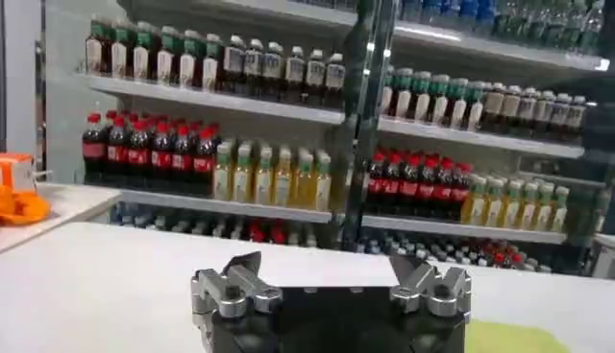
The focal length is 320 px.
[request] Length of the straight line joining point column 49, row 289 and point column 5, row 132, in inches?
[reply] 66 in
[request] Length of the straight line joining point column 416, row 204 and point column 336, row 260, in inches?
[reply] 29 in
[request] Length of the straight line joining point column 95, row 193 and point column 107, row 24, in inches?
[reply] 23 in
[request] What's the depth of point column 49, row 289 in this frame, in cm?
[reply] 39 cm
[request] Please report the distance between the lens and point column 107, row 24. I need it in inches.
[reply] 40 in
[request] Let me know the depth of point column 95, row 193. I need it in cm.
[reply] 80 cm
